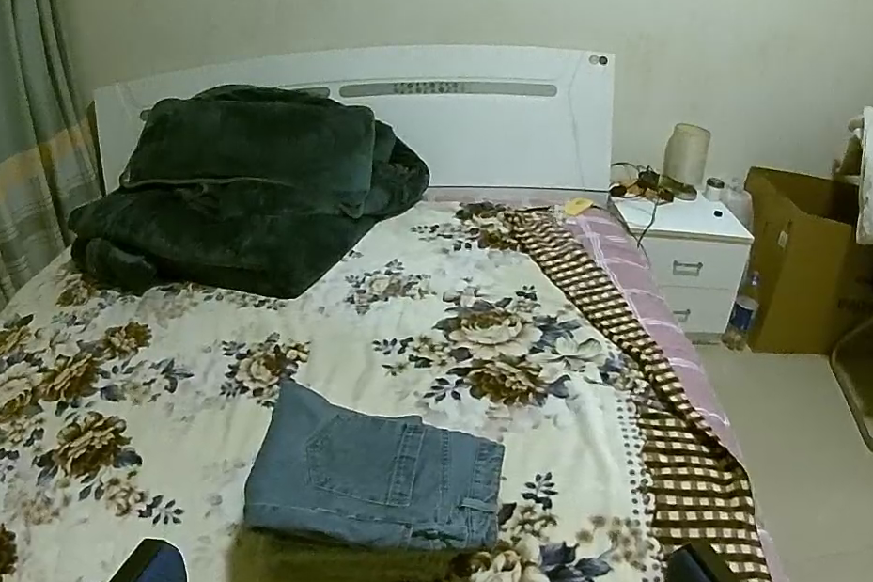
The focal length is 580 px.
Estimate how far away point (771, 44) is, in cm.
149.8
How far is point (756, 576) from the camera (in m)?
0.681
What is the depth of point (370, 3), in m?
1.536
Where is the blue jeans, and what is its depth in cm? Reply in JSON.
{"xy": [341, 476], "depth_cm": 69.9}
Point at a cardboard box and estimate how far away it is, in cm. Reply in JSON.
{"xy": [811, 263], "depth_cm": 158.1}
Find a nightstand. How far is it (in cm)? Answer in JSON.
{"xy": [696, 246], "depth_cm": 164.7}
